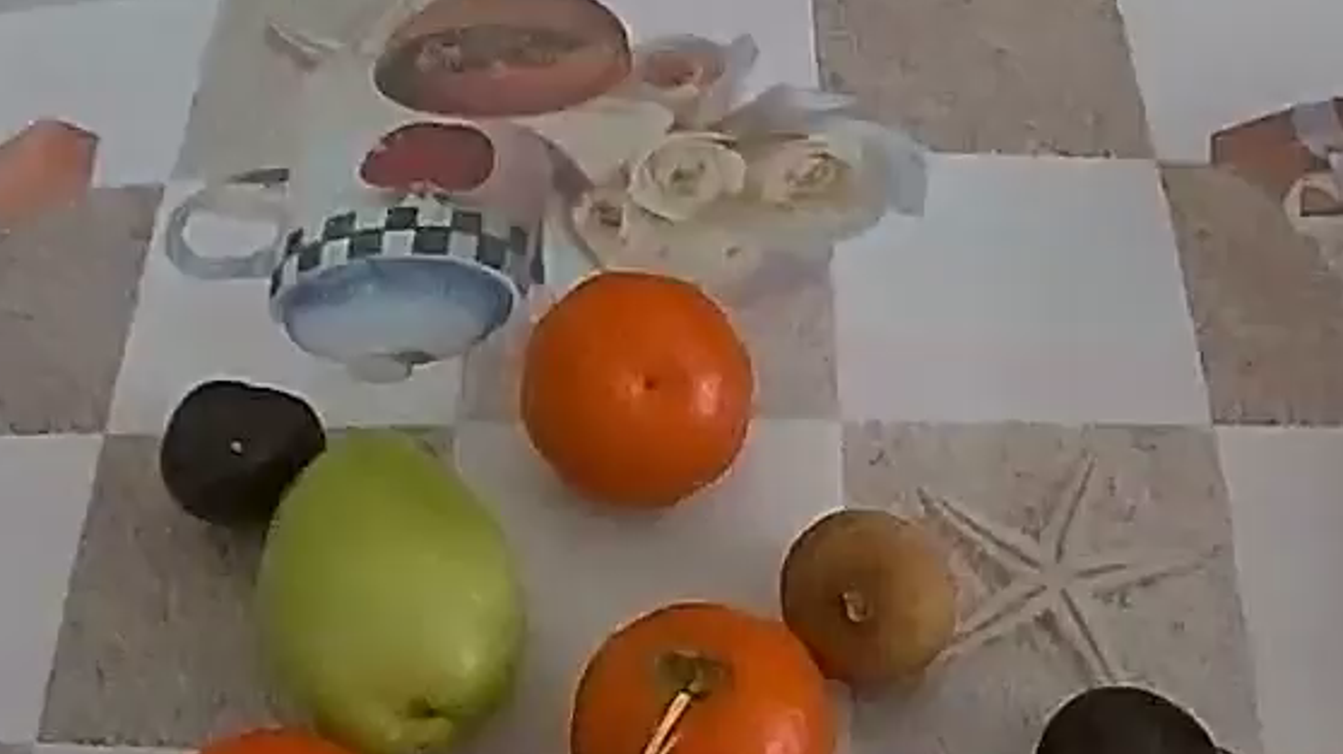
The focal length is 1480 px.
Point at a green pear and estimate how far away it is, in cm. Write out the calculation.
Pixel: (386, 564)
Edges: (284, 500), (494, 710)
Apparent span = sqrt((494 - 284)^2 + (710 - 500)^2) = 297 px
Physical span: about 4.4 cm
Distance from the camera = focal length * physical span / apparent span = 1480 * 4.4 / 297 = 21.9 cm
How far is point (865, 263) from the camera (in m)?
0.266
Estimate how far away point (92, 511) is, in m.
0.264
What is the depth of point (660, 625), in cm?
20.8
